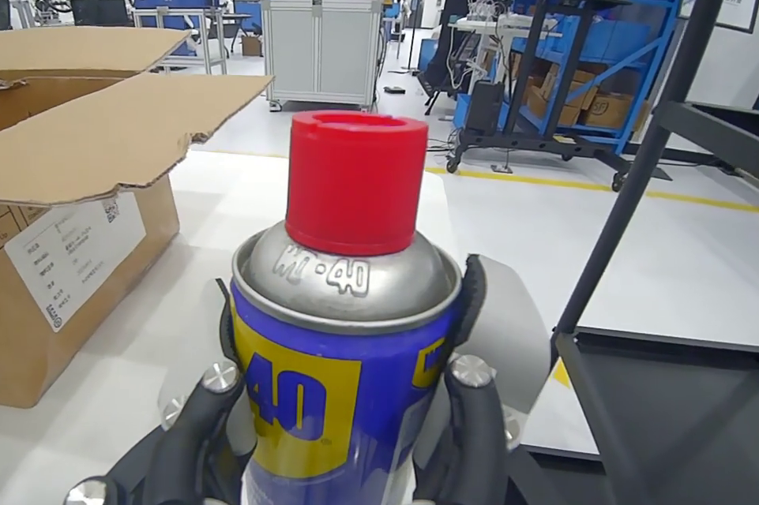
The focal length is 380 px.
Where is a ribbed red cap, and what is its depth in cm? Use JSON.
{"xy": [355, 166], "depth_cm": 8.1}
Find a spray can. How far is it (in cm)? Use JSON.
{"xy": [344, 301], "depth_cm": 8.6}
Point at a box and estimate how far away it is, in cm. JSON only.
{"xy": [4, 194], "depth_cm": 14.0}
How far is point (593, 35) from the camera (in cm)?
227.5
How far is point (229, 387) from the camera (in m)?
0.09
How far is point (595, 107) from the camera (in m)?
2.60
